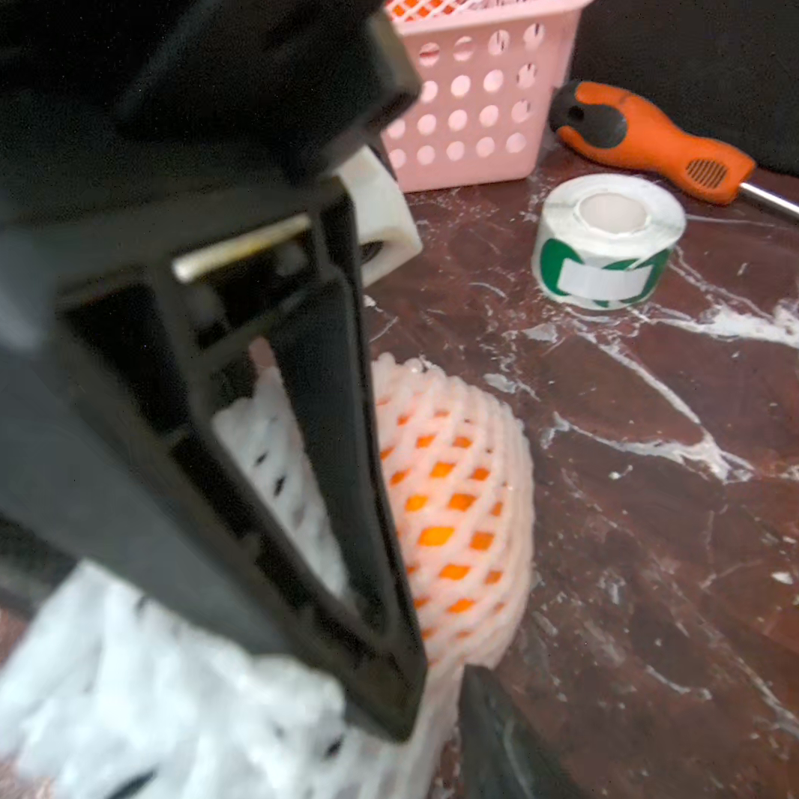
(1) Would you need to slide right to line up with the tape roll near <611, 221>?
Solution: yes
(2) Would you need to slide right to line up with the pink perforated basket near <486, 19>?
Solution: yes
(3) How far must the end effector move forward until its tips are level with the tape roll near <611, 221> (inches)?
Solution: Around 6.5 in to go.
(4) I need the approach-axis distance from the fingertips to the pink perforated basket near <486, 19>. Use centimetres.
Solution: The pink perforated basket near <486, 19>: 18.2 cm.
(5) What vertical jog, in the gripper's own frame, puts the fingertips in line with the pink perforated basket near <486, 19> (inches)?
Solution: Shift 5.0 in up.
